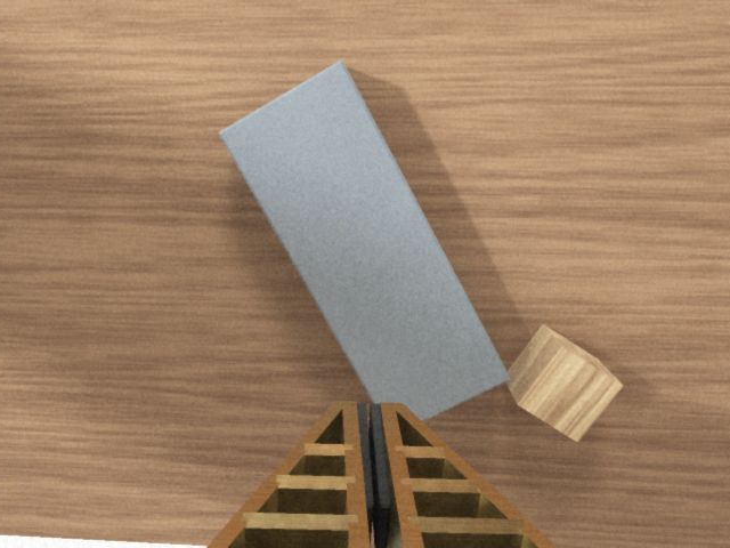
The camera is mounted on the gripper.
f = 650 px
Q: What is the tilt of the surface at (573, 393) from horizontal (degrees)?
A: 0
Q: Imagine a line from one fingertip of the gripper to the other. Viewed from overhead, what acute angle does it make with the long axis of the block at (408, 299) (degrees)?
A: 59
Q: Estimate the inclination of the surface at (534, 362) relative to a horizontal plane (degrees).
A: 90
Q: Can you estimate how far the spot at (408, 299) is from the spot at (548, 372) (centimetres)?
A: 5.7
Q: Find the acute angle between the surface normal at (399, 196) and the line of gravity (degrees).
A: 0
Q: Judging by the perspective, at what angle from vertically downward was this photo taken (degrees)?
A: 13
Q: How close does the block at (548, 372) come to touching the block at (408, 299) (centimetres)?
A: 0.7
